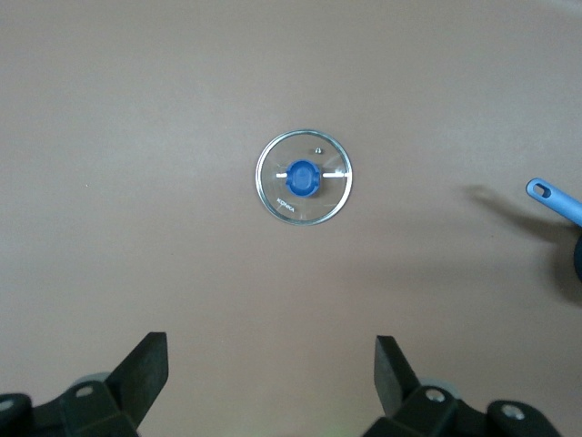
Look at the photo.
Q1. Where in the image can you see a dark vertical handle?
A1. Not found.

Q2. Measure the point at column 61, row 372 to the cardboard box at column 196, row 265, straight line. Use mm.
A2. Not found.

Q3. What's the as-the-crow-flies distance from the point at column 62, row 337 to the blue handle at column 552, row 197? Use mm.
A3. 911 mm.

